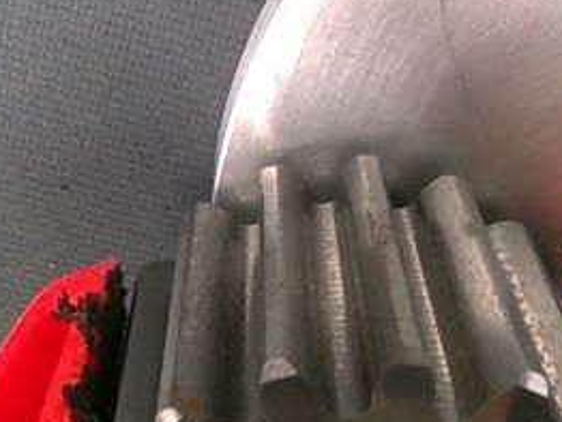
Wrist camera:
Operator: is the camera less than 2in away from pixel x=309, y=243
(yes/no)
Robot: No
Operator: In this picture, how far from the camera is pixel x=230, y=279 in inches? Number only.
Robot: 3.2
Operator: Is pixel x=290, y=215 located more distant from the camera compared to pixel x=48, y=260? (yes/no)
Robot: No
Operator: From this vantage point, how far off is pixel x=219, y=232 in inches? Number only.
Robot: 3.4
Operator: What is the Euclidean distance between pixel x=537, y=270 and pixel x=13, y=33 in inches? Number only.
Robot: 2.4
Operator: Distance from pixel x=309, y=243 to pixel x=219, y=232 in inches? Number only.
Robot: 0.4
